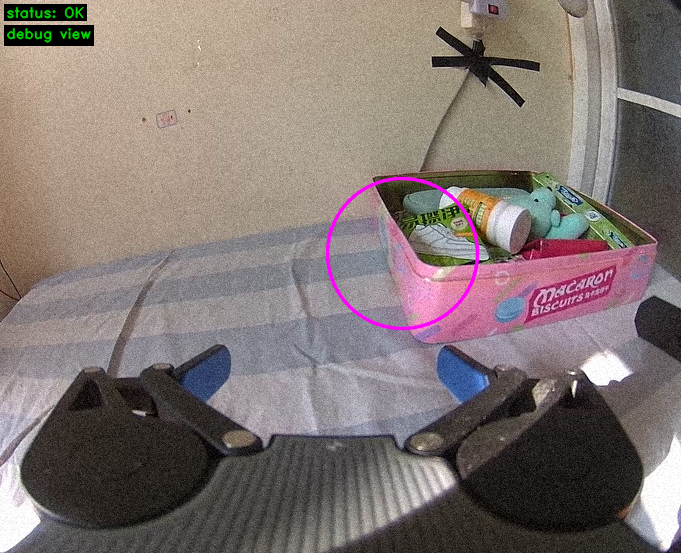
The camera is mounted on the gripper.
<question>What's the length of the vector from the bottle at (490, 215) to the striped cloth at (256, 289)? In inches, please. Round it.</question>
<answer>Approximately 10 in.</answer>
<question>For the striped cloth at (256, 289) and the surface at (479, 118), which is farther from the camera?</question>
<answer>The surface at (479, 118).</answer>
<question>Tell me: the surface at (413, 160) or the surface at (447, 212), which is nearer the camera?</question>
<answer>The surface at (447, 212).</answer>
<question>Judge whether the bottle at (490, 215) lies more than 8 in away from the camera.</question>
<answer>Yes.</answer>
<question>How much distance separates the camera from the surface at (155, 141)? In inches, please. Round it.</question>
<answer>Approximately 15 in.</answer>
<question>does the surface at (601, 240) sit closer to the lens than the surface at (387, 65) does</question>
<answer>Yes.</answer>
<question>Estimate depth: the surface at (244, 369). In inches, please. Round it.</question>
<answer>Approximately 9 in.</answer>
